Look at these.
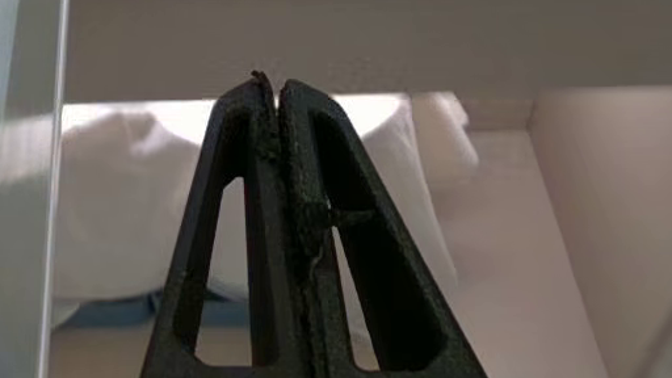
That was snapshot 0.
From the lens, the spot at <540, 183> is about thirty-nine inches away.
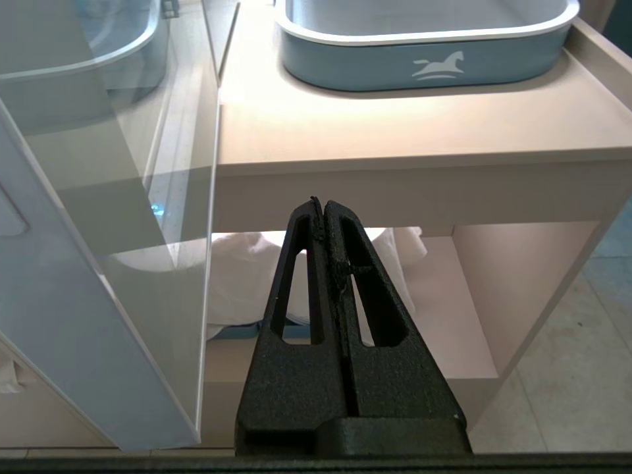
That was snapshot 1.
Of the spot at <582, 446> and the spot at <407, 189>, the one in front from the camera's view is the spot at <407, 189>.
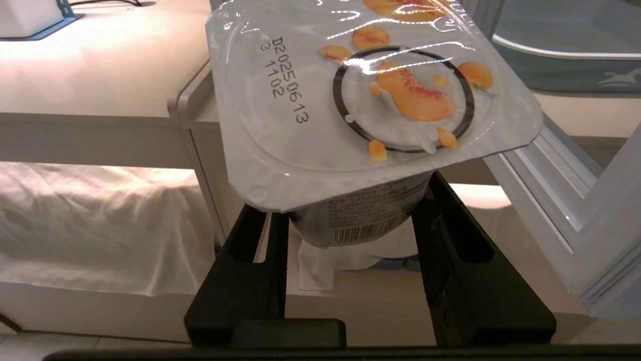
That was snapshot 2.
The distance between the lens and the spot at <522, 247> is thirty inches.
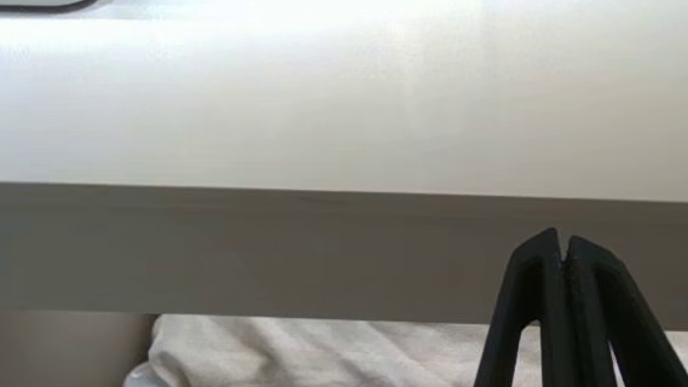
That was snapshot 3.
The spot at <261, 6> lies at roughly twenty-five inches from the camera.
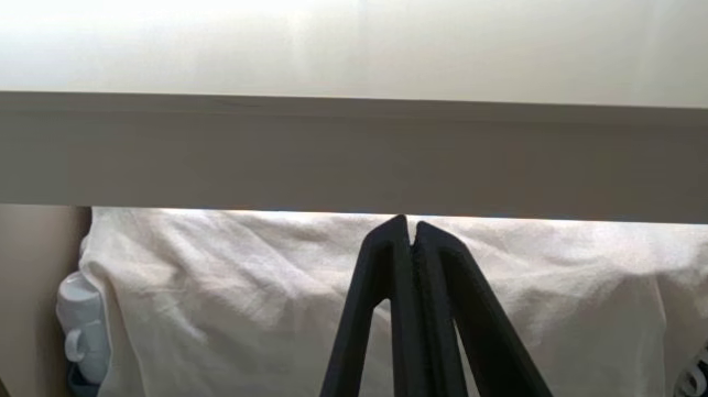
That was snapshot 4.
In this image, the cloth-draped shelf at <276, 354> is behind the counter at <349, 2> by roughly eight inches.
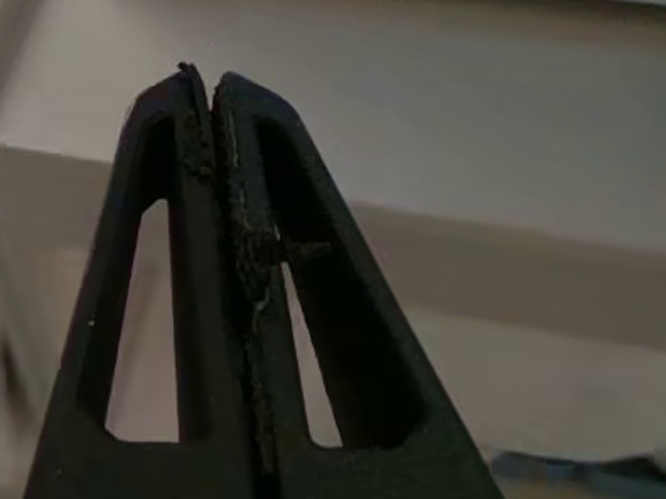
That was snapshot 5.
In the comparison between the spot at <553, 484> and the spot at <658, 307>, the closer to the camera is the spot at <658, 307>.
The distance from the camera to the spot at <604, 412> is thirty-four inches.
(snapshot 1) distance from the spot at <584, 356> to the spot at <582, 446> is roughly eleven inches
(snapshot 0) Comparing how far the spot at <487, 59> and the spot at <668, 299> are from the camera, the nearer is the spot at <487, 59>.
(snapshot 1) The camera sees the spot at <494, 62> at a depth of nineteen inches.
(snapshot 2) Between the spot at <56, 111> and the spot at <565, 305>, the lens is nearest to the spot at <56, 111>.
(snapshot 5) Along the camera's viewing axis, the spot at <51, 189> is twenty-one inches out.
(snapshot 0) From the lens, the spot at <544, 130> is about thirty-nine inches away.
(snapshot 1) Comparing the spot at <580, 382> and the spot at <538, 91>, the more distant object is the spot at <580, 382>.
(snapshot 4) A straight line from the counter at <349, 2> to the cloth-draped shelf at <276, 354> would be sixteen inches long.
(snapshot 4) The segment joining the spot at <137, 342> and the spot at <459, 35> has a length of twenty inches.
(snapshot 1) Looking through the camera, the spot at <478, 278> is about thirty-four inches away.
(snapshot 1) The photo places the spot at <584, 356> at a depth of forty-nine inches.
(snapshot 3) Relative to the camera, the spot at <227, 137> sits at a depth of nineteen inches.
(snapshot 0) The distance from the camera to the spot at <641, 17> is nineteen inches.
